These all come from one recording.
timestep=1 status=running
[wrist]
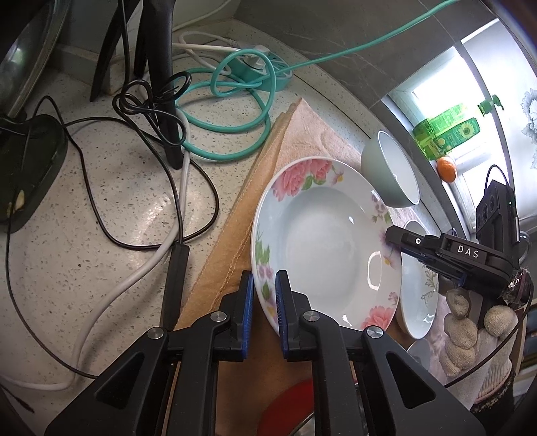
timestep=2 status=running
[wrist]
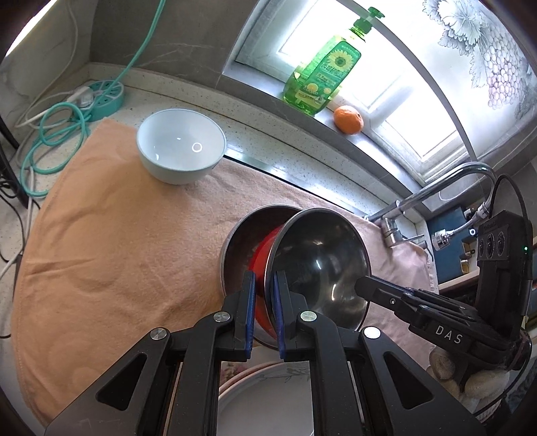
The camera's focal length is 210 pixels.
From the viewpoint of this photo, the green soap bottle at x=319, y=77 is 303 millimetres away.
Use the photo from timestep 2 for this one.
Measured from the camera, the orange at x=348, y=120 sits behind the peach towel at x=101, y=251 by 224 millimetres.
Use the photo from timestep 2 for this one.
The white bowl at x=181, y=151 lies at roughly 237 millimetres from the camera.
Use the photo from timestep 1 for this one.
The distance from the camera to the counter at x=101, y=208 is 137 millimetres.
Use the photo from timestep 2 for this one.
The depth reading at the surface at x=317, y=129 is 415 millimetres.
